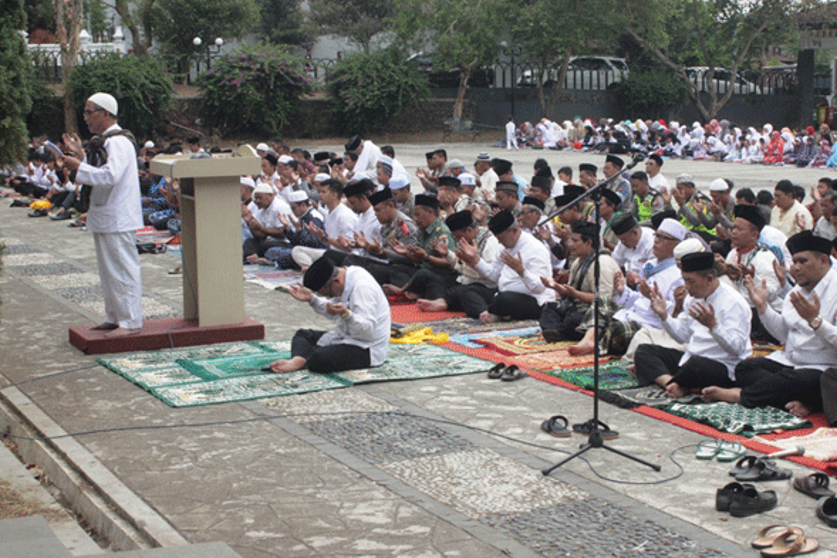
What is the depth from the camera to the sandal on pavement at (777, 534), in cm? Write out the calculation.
Edges: (751, 545), (801, 528)
Real size across the line of sight ≈ 23.1 cm
Size in pixels = √((801 - 751)² + (545 - 528)²) = 53 px
Focal length ≈ 1070 px
Distance from the camera = focal length × real size / size in pixels = 1070 × 23.1 / 53 = 466.4 cm
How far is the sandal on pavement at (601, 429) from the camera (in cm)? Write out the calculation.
Edges: (573, 424), (619, 434)
Real size across the line of sight ≈ 27.2 cm
Size in pixels = √((619 - 573)² + (434 - 424)²) = 47 px
Distance from the camera = focal length × real size / size in pixels = 1070 × 27.2 / 47 = 619.2 cm
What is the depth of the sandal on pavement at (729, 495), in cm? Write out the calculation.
Edges: (717, 511), (750, 484)
Real size across the line of sight ≈ 20.0 cm
Size in pixels = √((750 - 717)² + (511 - 484)²) = 43 px
Distance from the camera = focal length × real size / size in pixels = 1070 × 20.0 / 43 = 497.7 cm
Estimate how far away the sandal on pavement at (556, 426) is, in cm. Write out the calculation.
Edges: (540, 425), (570, 425)
Real size across the line of sight ≈ 17.5 cm
Size in pixels = 570 - 540 = 30 px
Distance from the camera = focal length × real size / size in pixels = 1070 × 17.5 / 30 = 624.2 cm
